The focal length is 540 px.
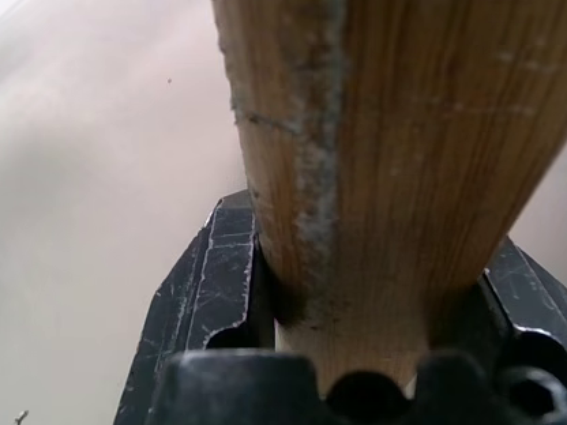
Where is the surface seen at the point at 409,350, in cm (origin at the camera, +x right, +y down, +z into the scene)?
(2.0, 2.2, 8.5)

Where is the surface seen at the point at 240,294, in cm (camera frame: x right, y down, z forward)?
(-0.5, 1.0, 6.8)

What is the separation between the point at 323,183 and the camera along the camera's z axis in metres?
0.063

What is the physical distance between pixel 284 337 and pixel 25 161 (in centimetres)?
20.8

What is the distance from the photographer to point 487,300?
6.8cm

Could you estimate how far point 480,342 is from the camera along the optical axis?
0.229ft

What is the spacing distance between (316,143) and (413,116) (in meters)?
0.011

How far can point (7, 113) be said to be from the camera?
0.280 meters

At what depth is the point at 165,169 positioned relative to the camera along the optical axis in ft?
0.654

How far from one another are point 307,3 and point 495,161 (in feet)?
0.092

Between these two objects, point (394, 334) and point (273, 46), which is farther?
point (394, 334)

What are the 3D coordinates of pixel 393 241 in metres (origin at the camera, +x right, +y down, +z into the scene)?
(0.013, 0.003, 0.061)

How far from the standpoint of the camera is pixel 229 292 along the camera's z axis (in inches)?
2.69

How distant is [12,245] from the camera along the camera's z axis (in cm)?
22.5

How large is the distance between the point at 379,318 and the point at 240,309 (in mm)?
21

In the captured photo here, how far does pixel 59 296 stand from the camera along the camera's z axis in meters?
0.195

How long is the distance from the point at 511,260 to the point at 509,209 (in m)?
0.018

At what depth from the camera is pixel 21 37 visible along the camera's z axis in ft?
1.035

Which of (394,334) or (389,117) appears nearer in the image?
(389,117)

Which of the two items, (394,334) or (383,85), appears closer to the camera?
(383,85)
